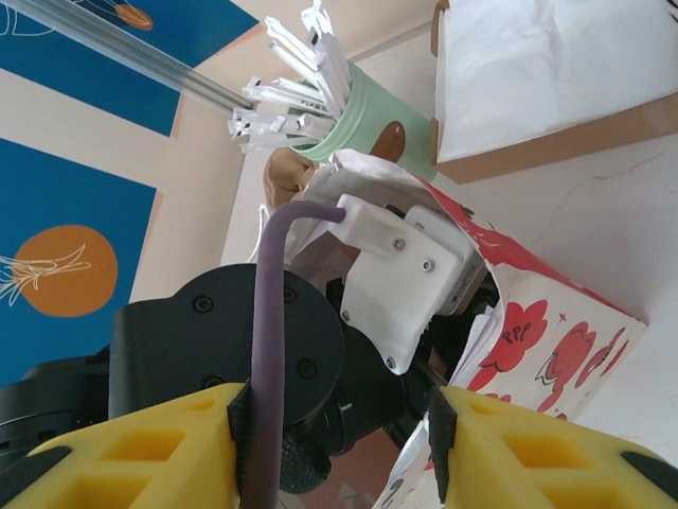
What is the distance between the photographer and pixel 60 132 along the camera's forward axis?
2.322 ft

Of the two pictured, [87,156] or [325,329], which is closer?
[325,329]

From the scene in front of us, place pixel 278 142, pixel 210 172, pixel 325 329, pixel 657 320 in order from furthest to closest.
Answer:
pixel 210 172 > pixel 278 142 > pixel 657 320 > pixel 325 329

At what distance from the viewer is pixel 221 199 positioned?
3.030 ft

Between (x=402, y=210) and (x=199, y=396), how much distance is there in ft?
0.442

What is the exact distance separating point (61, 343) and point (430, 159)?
69.0 centimetres

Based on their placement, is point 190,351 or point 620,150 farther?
point 620,150

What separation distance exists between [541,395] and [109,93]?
0.837 metres

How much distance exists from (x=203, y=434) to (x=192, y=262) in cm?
86.1

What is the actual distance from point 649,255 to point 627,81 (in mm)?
136

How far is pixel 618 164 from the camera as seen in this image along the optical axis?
352 mm

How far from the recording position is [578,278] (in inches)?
13.97

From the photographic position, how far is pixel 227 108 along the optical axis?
910mm

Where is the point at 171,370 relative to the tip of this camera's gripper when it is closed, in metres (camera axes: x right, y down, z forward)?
(-0.046, -0.002, 0.019)

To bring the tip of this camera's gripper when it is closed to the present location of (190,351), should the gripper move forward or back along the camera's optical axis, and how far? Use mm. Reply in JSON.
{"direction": "forward", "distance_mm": 23}

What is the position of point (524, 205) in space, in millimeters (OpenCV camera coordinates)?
(184, -48, 405)

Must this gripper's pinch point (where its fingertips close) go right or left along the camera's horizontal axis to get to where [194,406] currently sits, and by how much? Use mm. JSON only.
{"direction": "left", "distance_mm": 28}

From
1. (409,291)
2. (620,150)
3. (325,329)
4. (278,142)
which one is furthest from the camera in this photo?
(278,142)

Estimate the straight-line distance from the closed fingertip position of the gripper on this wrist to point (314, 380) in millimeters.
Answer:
29

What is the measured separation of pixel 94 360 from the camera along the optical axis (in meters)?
0.182

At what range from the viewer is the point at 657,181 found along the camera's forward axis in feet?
1.080

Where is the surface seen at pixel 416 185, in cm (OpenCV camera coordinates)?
(3.3, -2.9, 17.3)

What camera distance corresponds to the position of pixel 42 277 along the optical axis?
695mm

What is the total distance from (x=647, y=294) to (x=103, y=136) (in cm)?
83.4

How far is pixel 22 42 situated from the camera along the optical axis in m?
0.668

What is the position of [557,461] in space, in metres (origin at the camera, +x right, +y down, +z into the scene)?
(0.037, 0.034, 0.068)

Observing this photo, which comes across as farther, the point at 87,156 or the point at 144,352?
the point at 87,156
